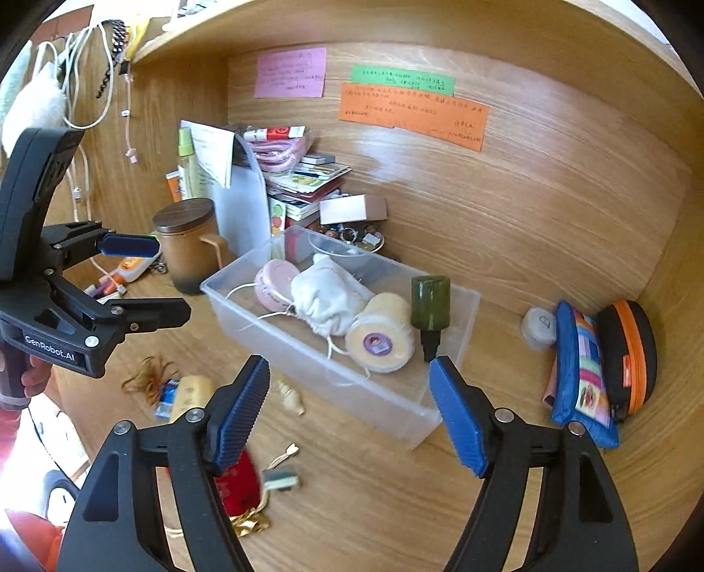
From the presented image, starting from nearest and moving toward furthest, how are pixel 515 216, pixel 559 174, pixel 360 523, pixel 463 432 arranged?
pixel 463 432 < pixel 360 523 < pixel 559 174 < pixel 515 216

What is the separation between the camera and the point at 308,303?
10.85 inches

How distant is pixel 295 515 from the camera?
0.162 meters

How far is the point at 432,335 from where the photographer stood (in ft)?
0.881

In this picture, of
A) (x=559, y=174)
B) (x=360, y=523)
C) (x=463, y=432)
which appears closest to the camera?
(x=463, y=432)

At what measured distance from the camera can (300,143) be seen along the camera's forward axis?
0.331 m

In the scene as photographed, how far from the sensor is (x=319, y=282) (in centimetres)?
28.8

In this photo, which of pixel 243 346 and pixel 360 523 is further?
pixel 243 346

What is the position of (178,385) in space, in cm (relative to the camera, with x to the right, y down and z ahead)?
(-16.5, 9.1, 21.6)

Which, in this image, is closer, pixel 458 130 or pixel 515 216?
pixel 458 130

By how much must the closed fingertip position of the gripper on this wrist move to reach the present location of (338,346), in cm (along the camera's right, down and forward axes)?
(-1.2, 2.4, 17.3)

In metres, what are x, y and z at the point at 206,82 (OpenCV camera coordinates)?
(-0.261, -0.386, 0.336)

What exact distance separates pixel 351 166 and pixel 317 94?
13.0 cm

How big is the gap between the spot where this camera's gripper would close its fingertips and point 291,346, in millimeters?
96

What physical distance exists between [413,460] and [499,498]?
7.84 inches

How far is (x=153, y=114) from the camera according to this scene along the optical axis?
28.7 cm

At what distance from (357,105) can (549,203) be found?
29.3 cm

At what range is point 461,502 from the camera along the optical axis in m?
0.172

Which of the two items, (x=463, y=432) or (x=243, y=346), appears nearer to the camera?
(x=463, y=432)

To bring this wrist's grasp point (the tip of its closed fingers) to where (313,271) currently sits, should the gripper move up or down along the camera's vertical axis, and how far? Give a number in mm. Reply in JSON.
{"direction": "up", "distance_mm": 60}

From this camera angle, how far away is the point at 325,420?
235 mm

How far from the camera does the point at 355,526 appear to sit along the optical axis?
15.8 cm

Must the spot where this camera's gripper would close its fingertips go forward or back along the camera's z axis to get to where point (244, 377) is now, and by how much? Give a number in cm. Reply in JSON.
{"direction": "back", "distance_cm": 3.9}

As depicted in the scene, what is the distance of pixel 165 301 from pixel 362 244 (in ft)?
0.926

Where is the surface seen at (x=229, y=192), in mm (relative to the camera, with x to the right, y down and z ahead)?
(-180, -150, 364)

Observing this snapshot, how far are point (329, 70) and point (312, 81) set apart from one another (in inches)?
1.37

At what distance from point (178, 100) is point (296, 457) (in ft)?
1.798
